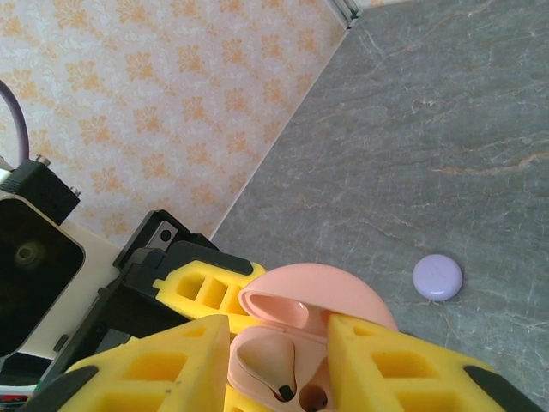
(1) Give me the width of the lilac round case, please. Round it.
Solution: 0.05 m
(2) How long would a straight line from the pink earbud at pixel [268, 361] to the lilac round case at pixel [437, 276] be? Round it.
Solution: 0.31 m
(3) Which object has the greater depth, the lilac round case or the pink earbud?
Solution: the lilac round case
